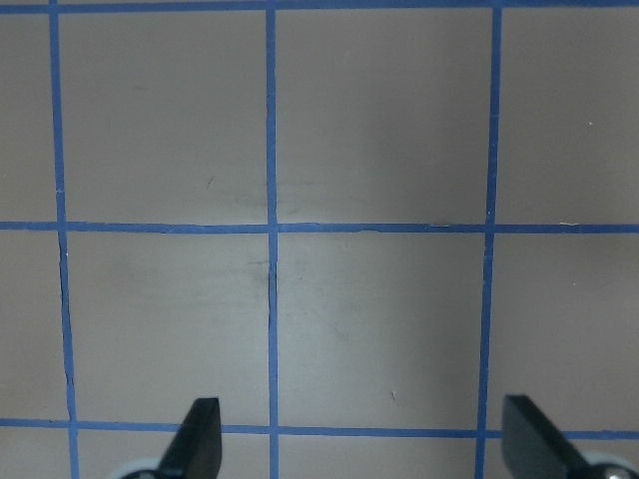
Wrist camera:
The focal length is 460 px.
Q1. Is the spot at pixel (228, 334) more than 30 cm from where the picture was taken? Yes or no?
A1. yes

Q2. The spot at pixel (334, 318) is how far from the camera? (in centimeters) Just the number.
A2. 52.9

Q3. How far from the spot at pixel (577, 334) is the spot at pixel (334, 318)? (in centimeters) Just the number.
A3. 27.4

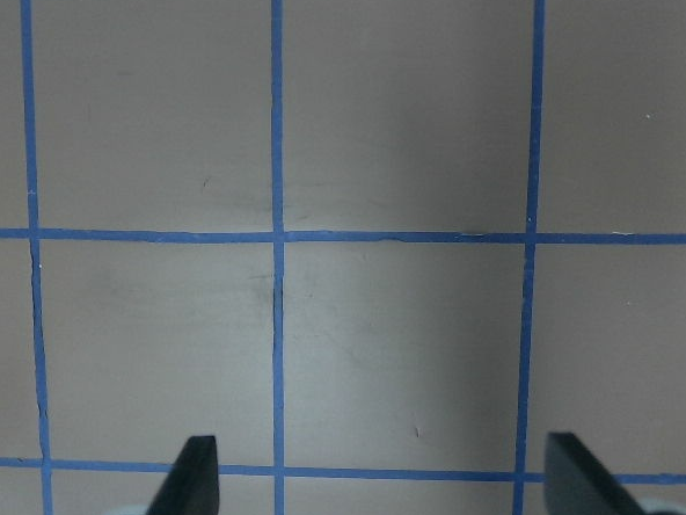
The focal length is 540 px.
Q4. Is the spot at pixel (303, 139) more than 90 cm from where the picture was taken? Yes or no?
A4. no

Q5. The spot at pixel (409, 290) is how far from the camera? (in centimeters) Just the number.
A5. 52.3

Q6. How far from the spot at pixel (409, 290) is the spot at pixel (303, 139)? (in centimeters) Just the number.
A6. 17.8

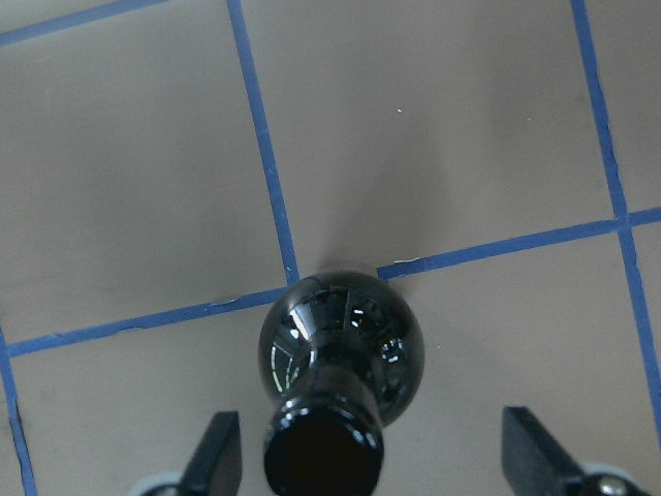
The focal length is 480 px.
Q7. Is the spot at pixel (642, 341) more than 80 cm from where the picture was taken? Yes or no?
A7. no

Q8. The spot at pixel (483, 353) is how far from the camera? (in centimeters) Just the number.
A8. 35.2

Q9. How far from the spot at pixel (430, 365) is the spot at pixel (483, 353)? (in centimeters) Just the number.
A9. 4.0

